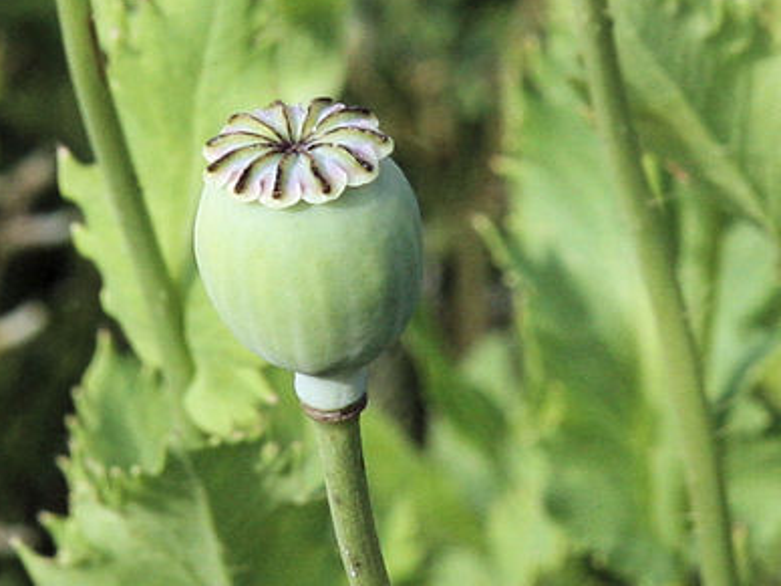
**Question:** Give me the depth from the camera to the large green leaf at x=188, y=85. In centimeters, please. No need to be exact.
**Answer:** 45 centimeters.

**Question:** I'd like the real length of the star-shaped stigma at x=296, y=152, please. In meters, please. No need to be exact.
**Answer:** 0.03 meters.

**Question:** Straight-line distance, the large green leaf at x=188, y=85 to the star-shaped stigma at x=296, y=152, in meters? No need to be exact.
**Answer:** 0.13 meters.

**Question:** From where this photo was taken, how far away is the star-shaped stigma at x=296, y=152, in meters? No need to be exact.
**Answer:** 0.33 meters.

